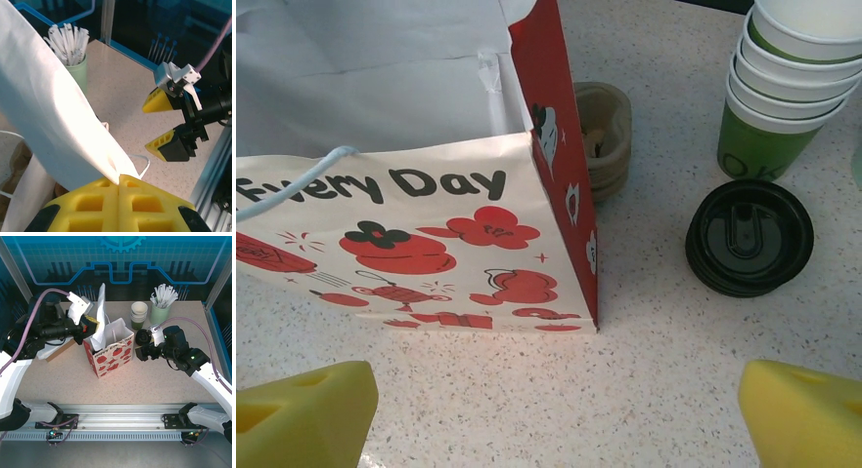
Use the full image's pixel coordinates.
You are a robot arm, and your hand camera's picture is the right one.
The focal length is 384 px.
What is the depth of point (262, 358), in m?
0.39
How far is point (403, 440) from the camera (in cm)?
33.0
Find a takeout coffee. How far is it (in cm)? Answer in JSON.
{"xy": [748, 236], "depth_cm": 31.7}
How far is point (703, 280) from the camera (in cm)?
33.1
